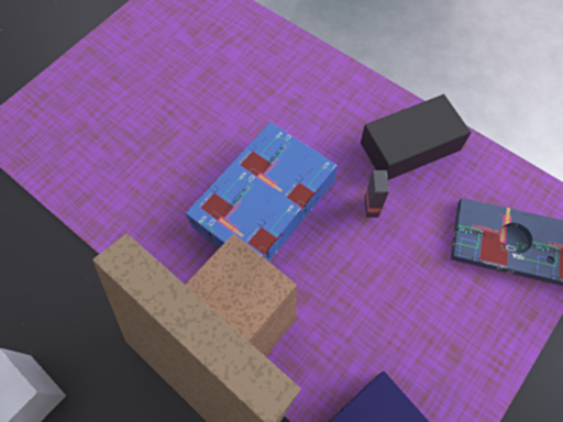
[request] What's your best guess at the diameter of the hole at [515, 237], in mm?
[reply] 28
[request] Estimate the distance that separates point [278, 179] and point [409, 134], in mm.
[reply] 125
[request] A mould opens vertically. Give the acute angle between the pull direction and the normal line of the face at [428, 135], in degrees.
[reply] 0
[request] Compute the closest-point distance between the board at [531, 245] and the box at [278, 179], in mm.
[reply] 113
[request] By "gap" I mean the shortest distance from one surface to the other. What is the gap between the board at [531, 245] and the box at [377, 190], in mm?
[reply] 67
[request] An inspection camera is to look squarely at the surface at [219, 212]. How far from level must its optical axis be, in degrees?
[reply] 90
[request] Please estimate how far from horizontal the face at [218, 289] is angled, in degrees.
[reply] 0
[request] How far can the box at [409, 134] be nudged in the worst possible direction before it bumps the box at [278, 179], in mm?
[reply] 41
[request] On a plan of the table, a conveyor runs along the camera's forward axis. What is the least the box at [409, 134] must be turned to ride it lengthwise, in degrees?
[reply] 70
